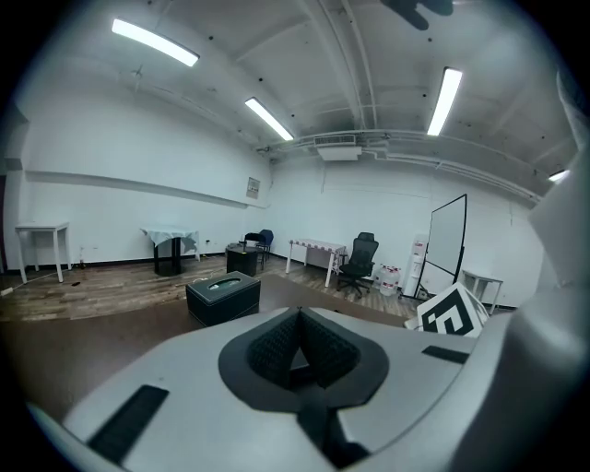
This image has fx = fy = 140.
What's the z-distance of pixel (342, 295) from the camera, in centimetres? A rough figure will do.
247
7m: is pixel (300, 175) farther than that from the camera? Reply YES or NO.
NO
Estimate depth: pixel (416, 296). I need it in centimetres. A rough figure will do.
241
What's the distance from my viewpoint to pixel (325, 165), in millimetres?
3806
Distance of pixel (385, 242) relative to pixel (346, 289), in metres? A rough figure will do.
1.51
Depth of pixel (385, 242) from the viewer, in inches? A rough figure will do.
121
